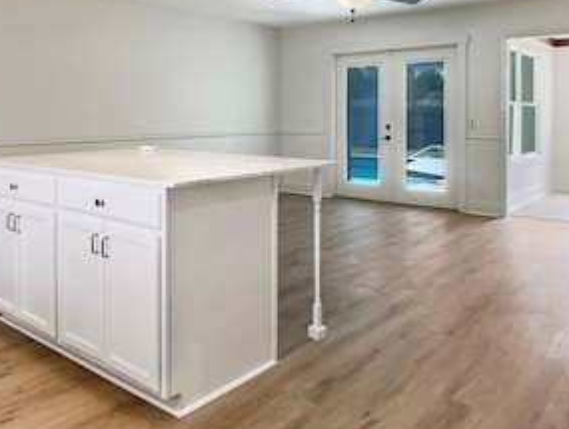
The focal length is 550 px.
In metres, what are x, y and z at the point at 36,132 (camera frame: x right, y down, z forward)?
(-2.47, -0.85, 5.48)

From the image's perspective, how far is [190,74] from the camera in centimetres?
698

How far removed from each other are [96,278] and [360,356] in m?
1.35

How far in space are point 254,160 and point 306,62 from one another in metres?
5.61

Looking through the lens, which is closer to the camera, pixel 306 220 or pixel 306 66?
pixel 306 220

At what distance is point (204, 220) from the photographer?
2.38 m

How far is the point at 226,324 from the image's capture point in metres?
2.57

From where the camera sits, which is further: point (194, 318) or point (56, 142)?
point (56, 142)

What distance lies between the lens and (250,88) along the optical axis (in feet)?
26.0

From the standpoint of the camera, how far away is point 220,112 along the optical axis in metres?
7.54

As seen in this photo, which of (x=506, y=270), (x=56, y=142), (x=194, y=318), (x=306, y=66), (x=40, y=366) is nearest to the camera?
(x=194, y=318)

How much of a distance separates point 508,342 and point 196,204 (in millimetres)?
1869

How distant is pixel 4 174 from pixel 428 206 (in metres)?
5.31

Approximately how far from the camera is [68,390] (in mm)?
2612

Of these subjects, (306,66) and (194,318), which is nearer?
(194,318)

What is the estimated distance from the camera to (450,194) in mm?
6978

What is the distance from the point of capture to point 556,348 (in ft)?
9.85

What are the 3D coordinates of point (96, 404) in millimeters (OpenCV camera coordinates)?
(-799, 782, 2500)

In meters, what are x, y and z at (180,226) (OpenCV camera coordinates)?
(-0.42, 0.03, 2.28)

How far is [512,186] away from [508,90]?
1.21 m

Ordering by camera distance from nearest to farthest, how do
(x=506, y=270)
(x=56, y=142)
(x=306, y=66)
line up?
(x=506, y=270) → (x=56, y=142) → (x=306, y=66)

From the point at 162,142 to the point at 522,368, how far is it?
16.8 ft

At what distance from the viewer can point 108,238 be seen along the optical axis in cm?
248
